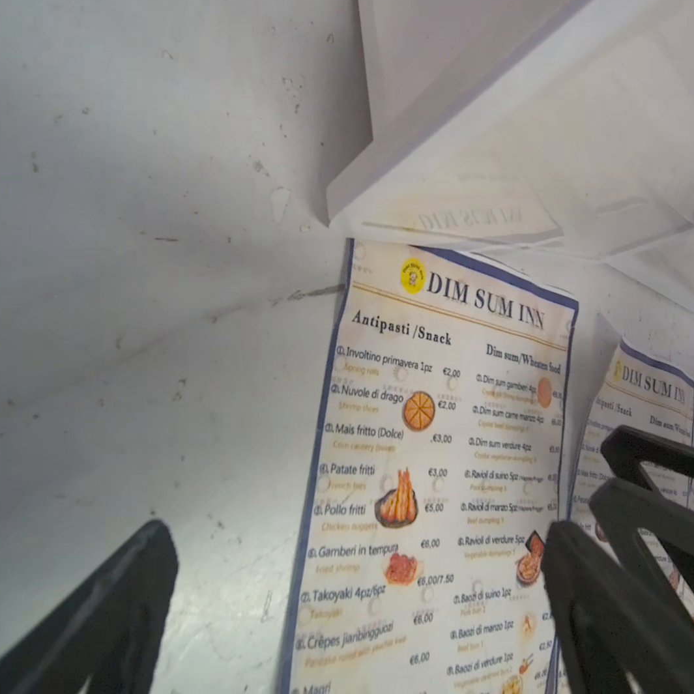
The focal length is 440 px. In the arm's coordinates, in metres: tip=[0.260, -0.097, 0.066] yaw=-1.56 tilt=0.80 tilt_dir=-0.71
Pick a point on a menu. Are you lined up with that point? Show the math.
Menu: pixel (418, 594)
Spot straight below the gripper: (275, 483)
Gap right in the image ≈ 0.058 m
Gap up in the image ≈ -0.049 m
Image right, in the arm's axes = (cos(yaw), sin(yaw)) = (cos(-1.56), sin(-1.56)) = (0.011, -1.000)
Image up, in the arm's axes = (-sin(yaw), cos(yaw)) = (1.000, 0.011)
Move = gap right × image right + gap up × image up = 0.058 × (0.011, -1.000) + (-0.049) × (1.000, 0.011) = (-0.048, -0.059) m
Goal = tip + move = (0.260, -0.097) + (-0.048, -0.059) = (0.212, -0.156) m
Distance to move = √((-0.048)² + (-0.059)²) = 0.076 m
Lined up (within 0.02 m)? 0.076 ≥ 0.02, so no
